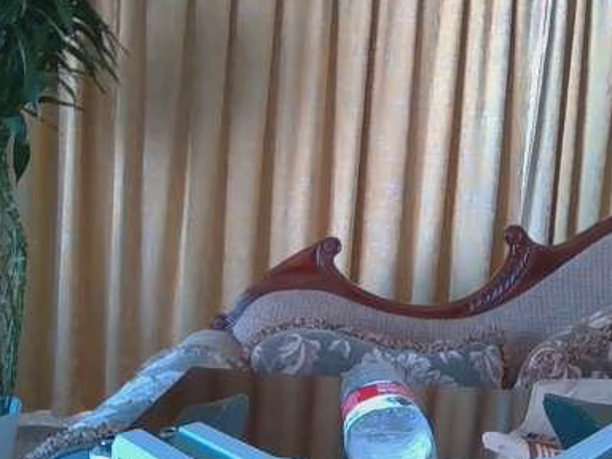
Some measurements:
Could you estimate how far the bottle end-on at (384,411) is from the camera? 47.6 centimetres
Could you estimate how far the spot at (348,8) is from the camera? 239.2 centimetres
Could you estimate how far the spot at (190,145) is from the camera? 247.5 centimetres
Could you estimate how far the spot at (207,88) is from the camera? 245.5 centimetres
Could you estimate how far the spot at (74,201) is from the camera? 249.3 centimetres
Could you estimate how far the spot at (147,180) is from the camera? 249.0 centimetres
